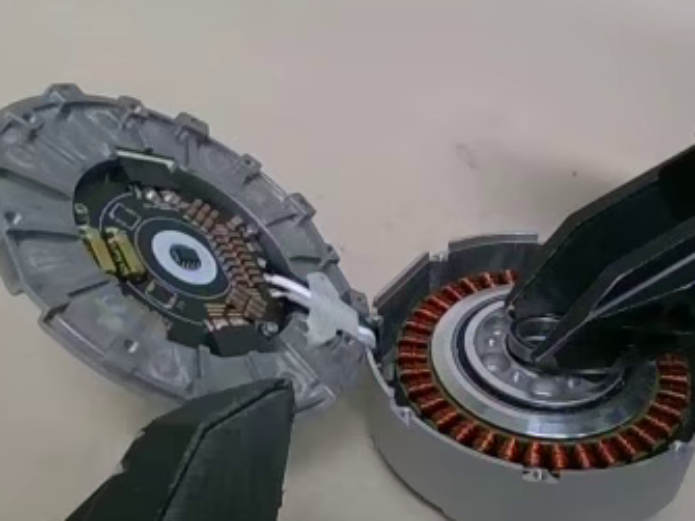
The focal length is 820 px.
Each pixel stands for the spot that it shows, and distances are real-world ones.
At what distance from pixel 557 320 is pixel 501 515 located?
5.1 centimetres

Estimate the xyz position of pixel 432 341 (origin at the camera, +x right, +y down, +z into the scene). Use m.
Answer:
(0.021, 0.020, 0.201)

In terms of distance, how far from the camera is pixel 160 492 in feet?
0.234

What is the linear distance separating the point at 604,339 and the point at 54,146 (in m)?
0.124

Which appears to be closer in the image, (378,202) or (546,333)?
(546,333)

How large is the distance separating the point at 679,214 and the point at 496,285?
0.168 feet

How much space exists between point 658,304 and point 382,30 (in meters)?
0.274

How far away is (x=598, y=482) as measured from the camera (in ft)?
0.562

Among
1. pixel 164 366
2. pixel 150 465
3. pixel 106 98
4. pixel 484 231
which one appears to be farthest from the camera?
pixel 484 231

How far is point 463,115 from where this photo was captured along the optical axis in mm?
345

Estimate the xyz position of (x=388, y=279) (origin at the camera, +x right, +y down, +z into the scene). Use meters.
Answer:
(0.014, 0.006, 0.259)

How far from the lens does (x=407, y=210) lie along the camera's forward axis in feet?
0.943

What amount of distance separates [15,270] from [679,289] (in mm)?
129

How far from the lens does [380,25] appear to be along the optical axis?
1.366 ft

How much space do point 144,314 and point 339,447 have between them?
0.226 feet

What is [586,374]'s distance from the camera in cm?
18.9

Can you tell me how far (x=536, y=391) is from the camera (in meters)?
0.187

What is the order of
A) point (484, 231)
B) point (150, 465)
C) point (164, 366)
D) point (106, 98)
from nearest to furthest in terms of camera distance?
point (150, 465)
point (164, 366)
point (106, 98)
point (484, 231)

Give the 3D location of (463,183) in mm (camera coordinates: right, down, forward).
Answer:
(44, -28, 303)

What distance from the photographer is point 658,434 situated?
0.579 feet

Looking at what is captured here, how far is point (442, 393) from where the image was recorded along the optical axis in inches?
7.52

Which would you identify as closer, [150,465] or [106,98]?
[150,465]

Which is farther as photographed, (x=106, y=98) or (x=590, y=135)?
(x=590, y=135)
